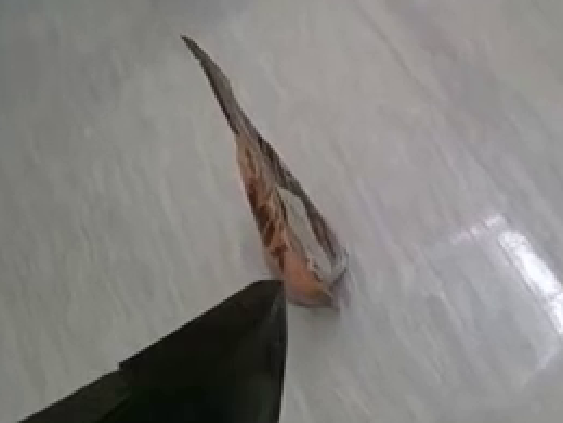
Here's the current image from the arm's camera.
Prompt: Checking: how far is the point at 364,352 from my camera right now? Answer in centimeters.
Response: About 30.0 cm.

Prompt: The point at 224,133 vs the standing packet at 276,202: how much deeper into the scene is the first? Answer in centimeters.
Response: The point at 224,133 is farther by 9.2 cm.

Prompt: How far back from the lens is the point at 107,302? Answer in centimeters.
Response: Estimated at 33.7 cm.

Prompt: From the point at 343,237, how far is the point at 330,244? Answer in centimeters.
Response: The distance is about 1.8 cm.

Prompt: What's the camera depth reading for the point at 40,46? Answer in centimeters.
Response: Estimated at 39.5 cm.

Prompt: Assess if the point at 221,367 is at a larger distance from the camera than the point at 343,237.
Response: Nope.

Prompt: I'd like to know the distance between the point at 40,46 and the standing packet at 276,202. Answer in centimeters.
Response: It comes to 20.2 cm.

